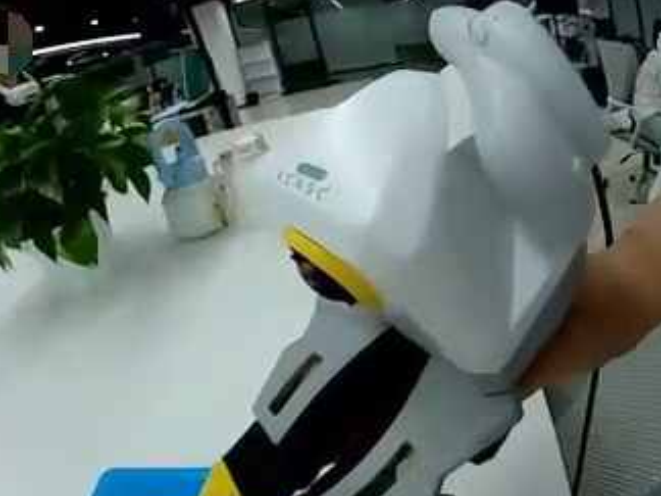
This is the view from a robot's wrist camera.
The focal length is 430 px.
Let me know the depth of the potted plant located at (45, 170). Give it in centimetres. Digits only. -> 45.6
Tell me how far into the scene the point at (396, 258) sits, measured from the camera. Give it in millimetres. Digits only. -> 74
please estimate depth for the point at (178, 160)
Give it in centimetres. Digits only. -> 64.7
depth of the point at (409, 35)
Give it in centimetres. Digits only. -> 531.1
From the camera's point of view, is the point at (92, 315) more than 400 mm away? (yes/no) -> Yes.
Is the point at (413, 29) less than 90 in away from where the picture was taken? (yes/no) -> No.
